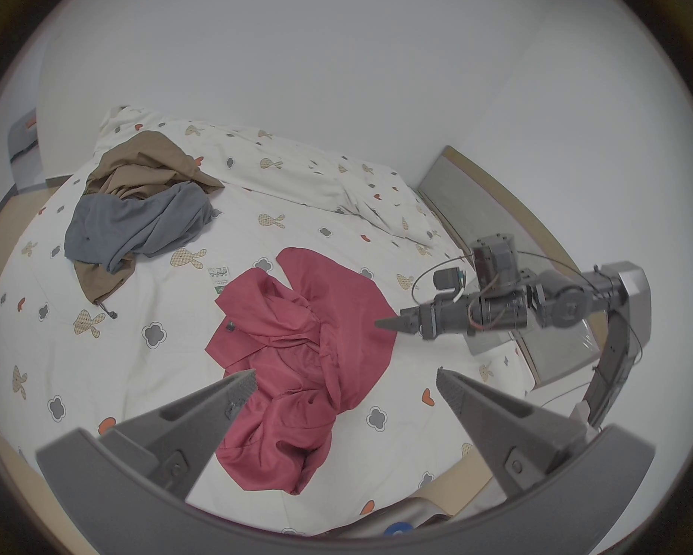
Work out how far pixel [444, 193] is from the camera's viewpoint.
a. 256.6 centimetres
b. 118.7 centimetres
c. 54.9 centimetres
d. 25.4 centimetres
b
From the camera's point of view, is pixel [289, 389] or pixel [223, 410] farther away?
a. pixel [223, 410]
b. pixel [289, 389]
b
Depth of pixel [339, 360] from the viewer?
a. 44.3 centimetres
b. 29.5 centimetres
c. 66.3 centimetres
b
